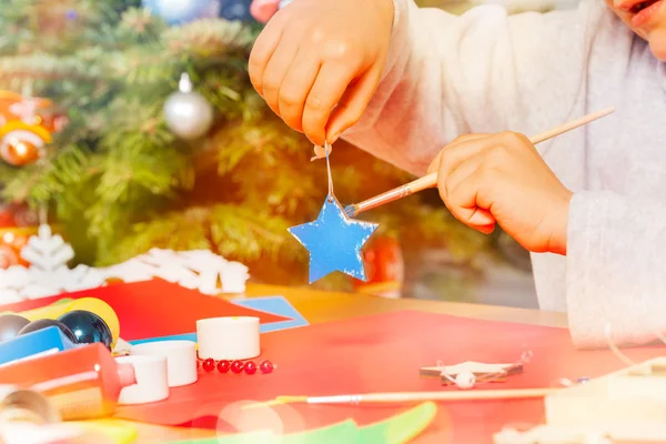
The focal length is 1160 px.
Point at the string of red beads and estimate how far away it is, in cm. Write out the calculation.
Location: (234, 366)
Opposite edges: (197, 364), (274, 367)
Size in pixels = sqrt((274 - 197)^2 + (367 - 364)^2) = 77 px
Physical size ≈ 4.6 cm
Distance from the camera = focal length * physical size / size in pixels = 1160 * 4.6 / 77 = 69.3 cm
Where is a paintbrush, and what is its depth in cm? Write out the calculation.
Location: (416, 397)
Opposite edges: (248, 406), (558, 389)
Size in pixels = sqrt((558 - 248)^2 + (406 - 389)^2) = 310 px
Physical size ≈ 16.3 cm
Distance from the camera = focal length * physical size / size in pixels = 1160 * 16.3 / 310 = 61.0 cm
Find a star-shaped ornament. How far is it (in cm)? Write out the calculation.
Location: (334, 241)
Opposite edges: (324, 201), (352, 276)
Size in pixels = sqrt((352 - 324)^2 + (276 - 201)^2) = 80 px
Physical size ≈ 5.0 cm
Distance from the camera = focal length * physical size / size in pixels = 1160 * 5.0 / 80 = 72.5 cm
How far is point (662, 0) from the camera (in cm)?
75.0
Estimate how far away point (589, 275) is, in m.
0.664
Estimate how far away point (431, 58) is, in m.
0.933
